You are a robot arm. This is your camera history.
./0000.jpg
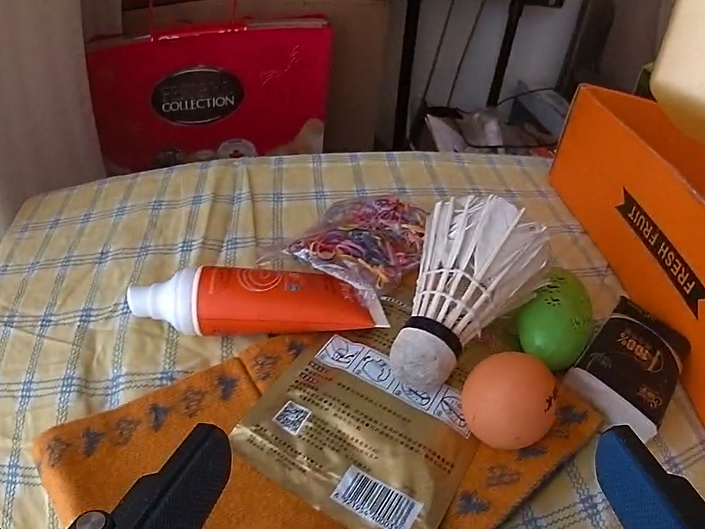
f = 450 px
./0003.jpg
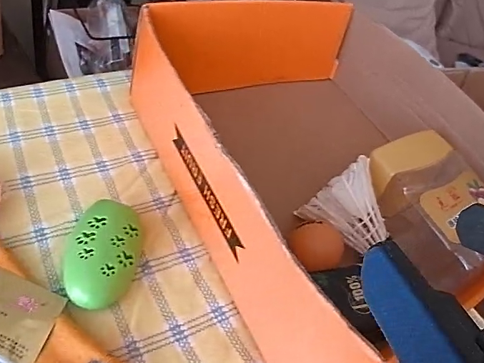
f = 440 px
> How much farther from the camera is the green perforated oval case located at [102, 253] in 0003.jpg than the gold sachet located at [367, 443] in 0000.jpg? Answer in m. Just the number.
0.077
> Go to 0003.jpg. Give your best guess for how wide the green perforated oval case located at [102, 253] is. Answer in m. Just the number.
0.046
